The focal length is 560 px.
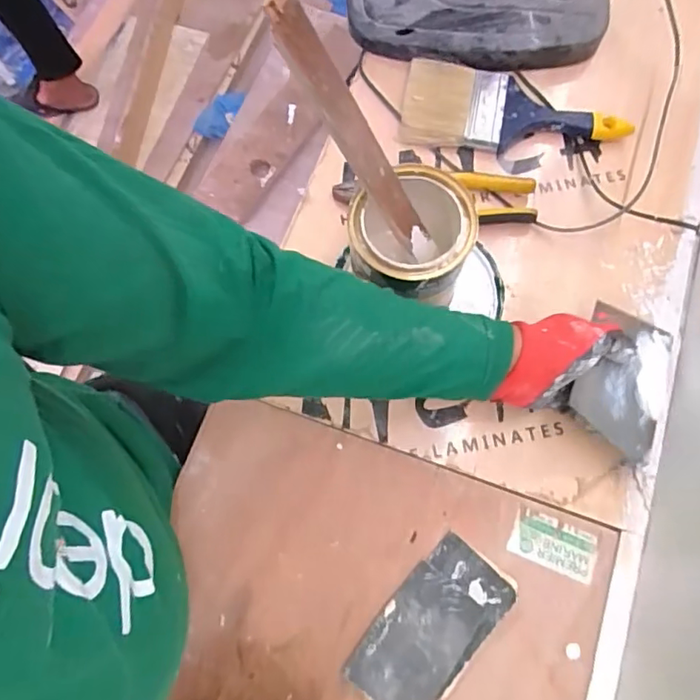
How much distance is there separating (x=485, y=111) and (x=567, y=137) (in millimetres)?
101

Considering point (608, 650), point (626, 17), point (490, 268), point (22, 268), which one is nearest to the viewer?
point (22, 268)

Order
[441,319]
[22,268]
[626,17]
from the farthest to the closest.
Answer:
[626,17]
[441,319]
[22,268]

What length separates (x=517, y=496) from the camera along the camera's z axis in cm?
52.4

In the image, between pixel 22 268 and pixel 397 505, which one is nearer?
pixel 22 268

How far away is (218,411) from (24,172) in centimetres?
34.4

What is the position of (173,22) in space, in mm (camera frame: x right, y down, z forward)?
(-540, -1009, 1701)

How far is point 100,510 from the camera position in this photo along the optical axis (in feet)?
1.073

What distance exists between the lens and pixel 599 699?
1.557ft

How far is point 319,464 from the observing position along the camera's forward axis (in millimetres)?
537

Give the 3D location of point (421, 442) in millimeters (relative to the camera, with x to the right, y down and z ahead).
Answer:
(69, 88, 537)

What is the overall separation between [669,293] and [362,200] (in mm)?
348

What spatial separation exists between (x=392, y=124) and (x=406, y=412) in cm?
33.7

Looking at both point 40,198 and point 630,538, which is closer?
point 40,198

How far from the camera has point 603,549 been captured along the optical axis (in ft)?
1.676

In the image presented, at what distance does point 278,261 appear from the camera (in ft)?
1.262

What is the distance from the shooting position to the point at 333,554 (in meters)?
0.513

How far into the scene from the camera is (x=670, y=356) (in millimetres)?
547

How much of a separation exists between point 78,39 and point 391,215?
6.096 ft

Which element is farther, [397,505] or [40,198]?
[397,505]

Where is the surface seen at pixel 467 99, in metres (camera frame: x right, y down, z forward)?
(0.132, -0.279, 0.610)

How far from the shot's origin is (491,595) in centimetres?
49.3

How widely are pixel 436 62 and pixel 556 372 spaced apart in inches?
16.04
